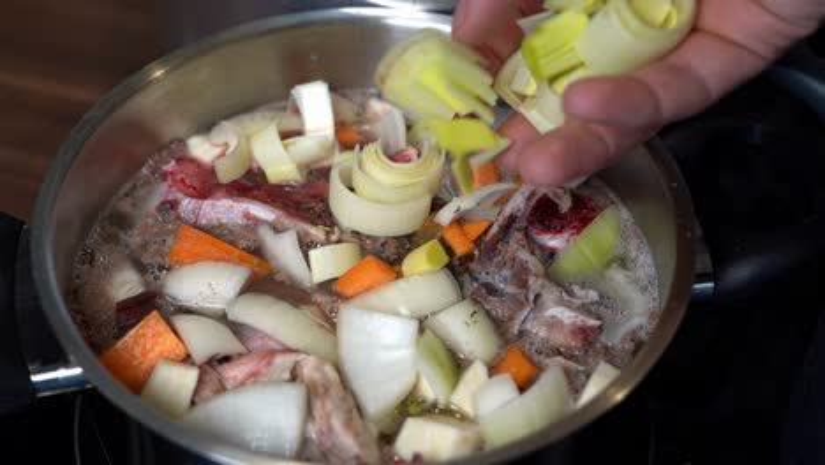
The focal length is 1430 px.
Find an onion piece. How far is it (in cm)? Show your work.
Location: (256, 418)
Opposite edges: (184, 418), (305, 418)
Apparent size = 305 − 184 = 121 px
Physical size ≈ 4.2 cm
Distance from the camera = focal length × physical size ÷ apparent size = 1430 × 4.2 ÷ 121 = 49.6 cm
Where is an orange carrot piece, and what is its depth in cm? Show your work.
Location: (212, 250)
Opposite edges: (175, 242), (270, 266)
Apparent size = √((270 − 175)² + (266 − 242)²) = 98 px
Physical size ≈ 3.8 cm
Distance from the camera = focal length × physical size ÷ apparent size = 1430 × 3.8 ÷ 98 = 55.4 cm
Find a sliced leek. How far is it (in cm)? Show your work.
Location: (436, 78)
Opposite edges: (379, 62), (496, 97)
Apparent size = √((496 − 379)² + (97 − 62)²) = 122 px
Physical size ≈ 4.7 cm
Distance from the camera = focal length × physical size ÷ apparent size = 1430 × 4.7 ÷ 122 = 55.1 cm
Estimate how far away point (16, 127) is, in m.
0.732
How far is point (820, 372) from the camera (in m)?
0.584
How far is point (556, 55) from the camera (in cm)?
53.1
